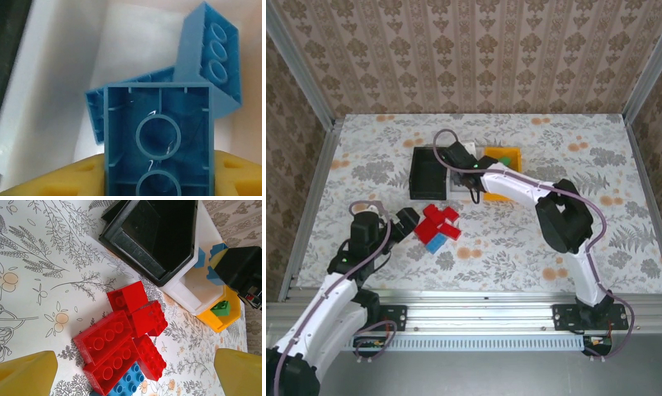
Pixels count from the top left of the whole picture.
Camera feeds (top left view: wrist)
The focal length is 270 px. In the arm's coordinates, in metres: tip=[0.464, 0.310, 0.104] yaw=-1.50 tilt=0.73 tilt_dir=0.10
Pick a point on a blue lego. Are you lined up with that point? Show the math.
Blue lego: pixel (159, 146)
Spot straight below the gripper: (157, 166)
Error right in the image ≈ 0.001 m
Error up in the image ≈ 0.006 m
Image right, in the arm's axes = (cos(yaw), sin(yaw)) = (cos(-1.50), sin(-1.50)) = (0.071, -0.997)
Image up, in the arm's axes = (-sin(yaw), cos(yaw)) = (0.997, 0.071)
Move = error right * image right + error up * image up = 0.001 * (0.071, -0.997) + 0.006 * (0.997, 0.071) = (0.006, -0.001) m
Goal = tip + move = (0.464, 0.310) + (0.006, -0.001) = (0.470, 0.309) m
Distance to move = sqrt(0.006^2 + (-0.001)^2) = 0.006 m
Lined up (within 0.02 m)? 0.006 < 0.02, so yes
